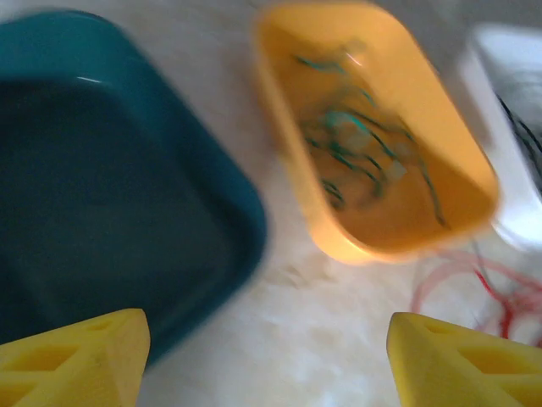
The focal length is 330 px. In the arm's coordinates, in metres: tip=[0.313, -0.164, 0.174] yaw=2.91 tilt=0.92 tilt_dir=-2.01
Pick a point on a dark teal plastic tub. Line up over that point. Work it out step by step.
Dark teal plastic tub: pixel (127, 209)
Spot straight below the gripper: (208, 347)
Gap right in the picture ≈ -0.070 m
Gap up in the picture ≈ 0.097 m
Picture right, in the arm's axes = (cos(yaw), sin(yaw)) = (cos(2.91), sin(2.91)) = (-0.973, 0.230)
Picture up, in the arm's axes = (-sin(yaw), cos(yaw)) = (-0.230, -0.973)
Move = gap right × picture right + gap up × picture up = -0.070 × (-0.973, 0.230) + 0.097 × (-0.230, -0.973) = (0.046, -0.110) m
New position = tip + move = (0.313, -0.164) + (0.046, -0.110) = (0.359, -0.274) m
Distance to move = √(0.046² + (-0.110)²) = 0.119 m
Lined up already (within 0.02 m)? 0.119 ≥ 0.02, so no
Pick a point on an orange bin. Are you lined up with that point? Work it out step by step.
Orange bin: pixel (398, 226)
Spot straight below the gripper: (208, 347)
Gap right in the picture ≈ 0.165 m
Gap up in the picture ≈ 0.104 m
Picture right, in the arm's axes = (cos(yaw), sin(yaw)) = (cos(2.91), sin(2.91)) = (-0.973, 0.230)
Picture up, in the arm's axes = (-sin(yaw), cos(yaw)) = (-0.230, -0.973)
Move = gap right × picture right + gap up × picture up = 0.165 × (-0.973, 0.230) + 0.104 × (-0.230, -0.973) = (-0.184, -0.063) m
New position = tip + move = (0.313, -0.164) + (-0.184, -0.063) = (0.129, -0.227) m
Distance to move = √((-0.184)² + (-0.063)²) = 0.194 m
Lined up (within 0.02 m)? 0.194 ≥ 0.02, so no
